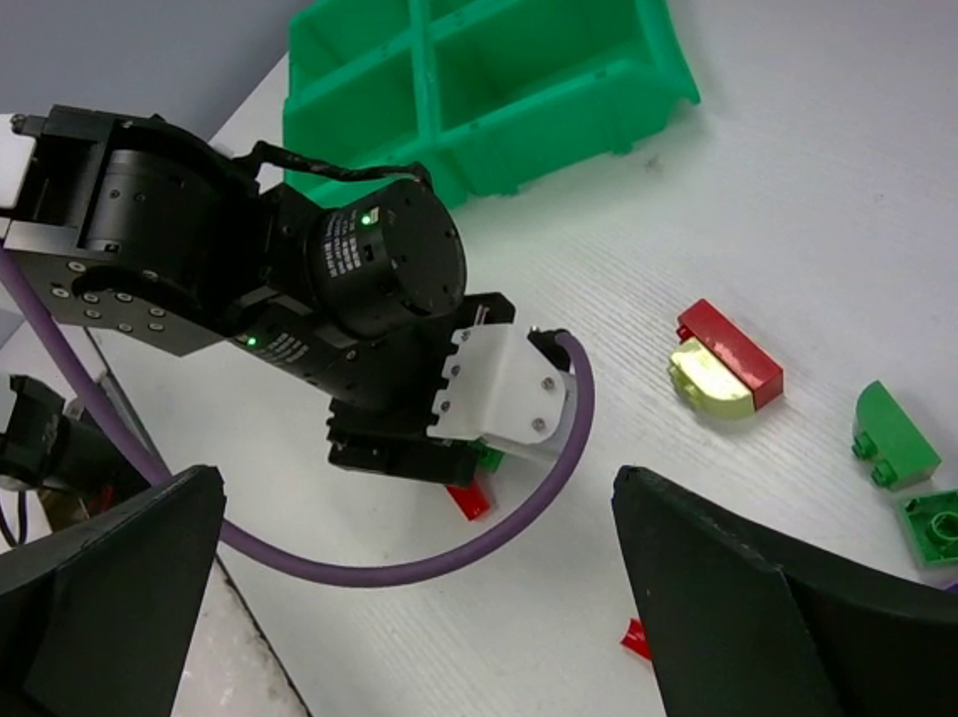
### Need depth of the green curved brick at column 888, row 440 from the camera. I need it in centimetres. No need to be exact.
32 centimeters

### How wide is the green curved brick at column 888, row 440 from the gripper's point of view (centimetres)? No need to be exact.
3 centimeters

